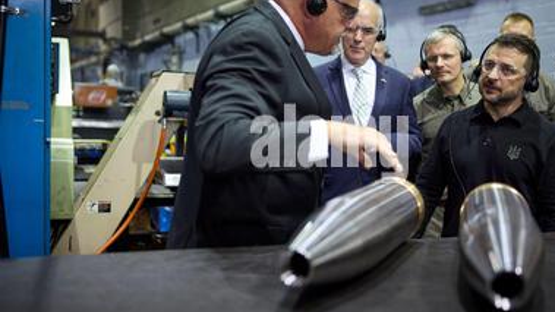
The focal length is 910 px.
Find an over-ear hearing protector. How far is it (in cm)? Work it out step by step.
Position in the image: (529, 52)
Edge pixels: (483, 50), (539, 65)
Size in the image = √((539 - 483)² + (65 - 50)²) = 58 px
Physical size ≈ 18.6 cm
Depth = focal length × physical size / size in the image = 910 × 18.6 / 58 = 291.8 cm
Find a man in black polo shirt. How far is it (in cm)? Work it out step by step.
Position in the image: (501, 142)
Edge pixels: (456, 235), (513, 34)
Size in the image = √((513 - 456)² + (235 - 34)²) = 209 px
Physical size ≈ 65.8 cm
Depth = focal length × physical size / size in the image = 910 × 65.8 / 209 = 286.5 cm
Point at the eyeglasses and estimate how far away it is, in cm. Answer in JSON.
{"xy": [344, 6], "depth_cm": 241.2}
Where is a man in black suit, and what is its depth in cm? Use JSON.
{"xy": [270, 113], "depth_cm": 219.4}
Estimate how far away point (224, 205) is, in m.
2.23
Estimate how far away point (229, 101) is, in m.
2.06
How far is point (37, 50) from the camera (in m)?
3.39
